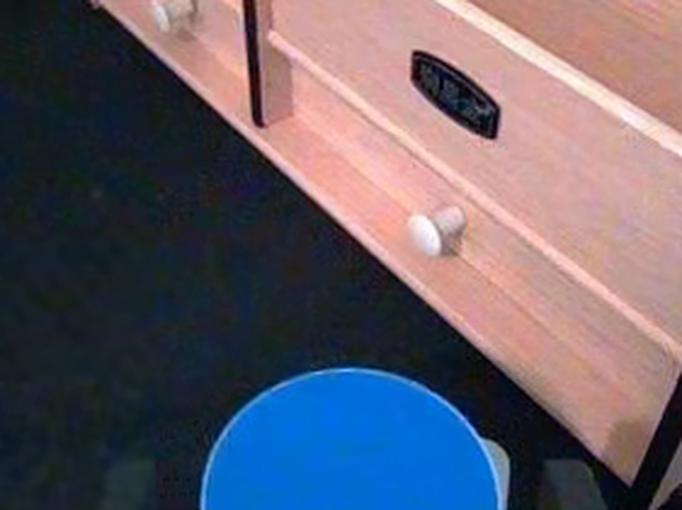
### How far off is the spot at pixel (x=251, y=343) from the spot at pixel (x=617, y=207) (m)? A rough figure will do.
0.11 meters

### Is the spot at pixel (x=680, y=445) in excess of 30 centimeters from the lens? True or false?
false

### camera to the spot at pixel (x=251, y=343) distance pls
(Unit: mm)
269 millimeters

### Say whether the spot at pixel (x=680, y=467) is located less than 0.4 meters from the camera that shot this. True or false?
true

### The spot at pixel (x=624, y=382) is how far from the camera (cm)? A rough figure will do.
24 centimeters

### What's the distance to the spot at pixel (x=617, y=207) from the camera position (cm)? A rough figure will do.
20 centimeters

